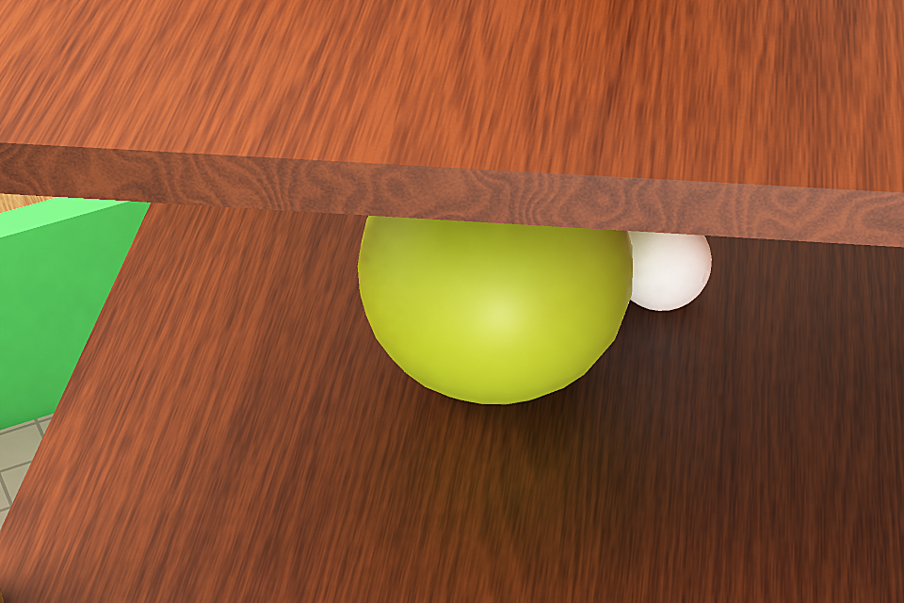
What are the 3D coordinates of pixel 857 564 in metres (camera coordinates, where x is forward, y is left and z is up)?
(0.483, -0.103, -0.067)

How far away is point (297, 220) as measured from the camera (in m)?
0.61

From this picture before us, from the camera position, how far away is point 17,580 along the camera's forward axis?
48.8 centimetres

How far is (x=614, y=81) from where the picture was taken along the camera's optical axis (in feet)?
1.30

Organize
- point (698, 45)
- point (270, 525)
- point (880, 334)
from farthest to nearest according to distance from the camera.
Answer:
point (880, 334) → point (270, 525) → point (698, 45)

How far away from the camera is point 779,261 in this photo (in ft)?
1.91

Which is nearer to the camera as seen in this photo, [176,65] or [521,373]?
[176,65]

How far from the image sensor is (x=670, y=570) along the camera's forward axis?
19.03 inches

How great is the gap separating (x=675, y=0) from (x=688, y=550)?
0.15 m

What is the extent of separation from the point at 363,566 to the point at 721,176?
0.17m

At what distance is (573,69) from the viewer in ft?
1.31

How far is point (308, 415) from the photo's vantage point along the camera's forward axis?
534mm

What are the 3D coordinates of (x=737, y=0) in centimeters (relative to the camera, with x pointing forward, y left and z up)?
(42.0, -6.3, 6.6)

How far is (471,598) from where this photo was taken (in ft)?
1.57

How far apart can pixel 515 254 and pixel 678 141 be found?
0.12 meters

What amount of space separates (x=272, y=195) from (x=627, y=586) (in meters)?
0.16

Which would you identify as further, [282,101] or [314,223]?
[314,223]

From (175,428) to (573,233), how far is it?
12.6cm

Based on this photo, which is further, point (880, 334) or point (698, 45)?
point (880, 334)

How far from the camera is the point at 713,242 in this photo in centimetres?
59.0

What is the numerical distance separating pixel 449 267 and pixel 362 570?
81mm

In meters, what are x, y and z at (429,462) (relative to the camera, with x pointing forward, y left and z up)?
(0.518, 0.006, -0.044)

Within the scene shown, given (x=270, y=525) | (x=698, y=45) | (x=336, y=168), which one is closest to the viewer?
(x=336, y=168)
